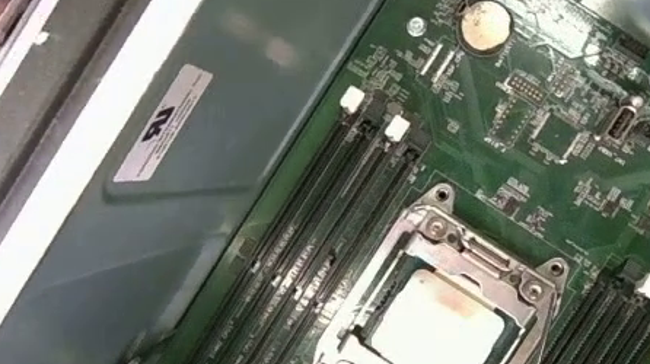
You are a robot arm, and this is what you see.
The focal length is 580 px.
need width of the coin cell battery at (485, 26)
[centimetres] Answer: Approximately 2.0 centimetres.
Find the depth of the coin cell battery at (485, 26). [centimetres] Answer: Approximately 23.0 centimetres.
